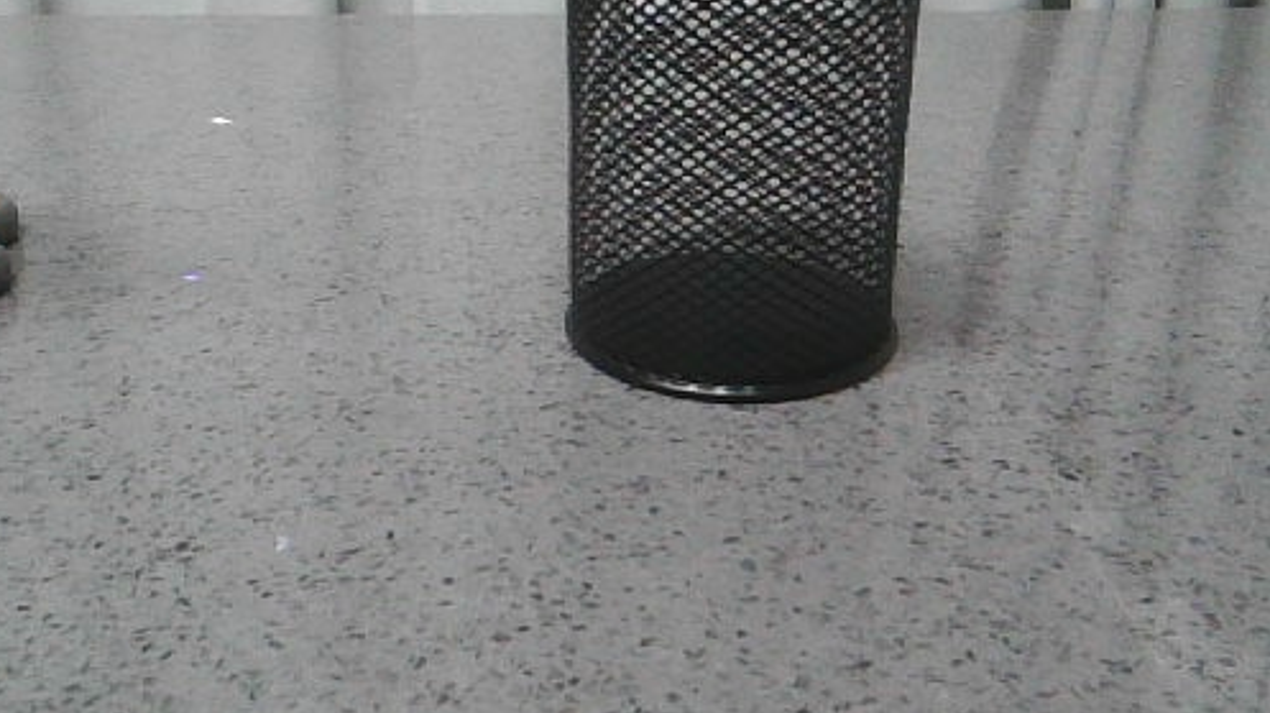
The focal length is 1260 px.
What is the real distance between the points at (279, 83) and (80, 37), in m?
0.128
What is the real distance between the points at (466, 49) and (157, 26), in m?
0.180
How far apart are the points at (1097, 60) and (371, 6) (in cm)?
40.6
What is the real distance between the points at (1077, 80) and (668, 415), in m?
0.515
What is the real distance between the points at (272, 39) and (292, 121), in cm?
4.5
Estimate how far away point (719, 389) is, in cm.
28.0
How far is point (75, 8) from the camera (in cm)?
71.1
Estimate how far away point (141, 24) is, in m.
0.707
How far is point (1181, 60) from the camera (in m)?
0.707
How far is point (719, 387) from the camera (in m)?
0.280
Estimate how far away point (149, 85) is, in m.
0.725
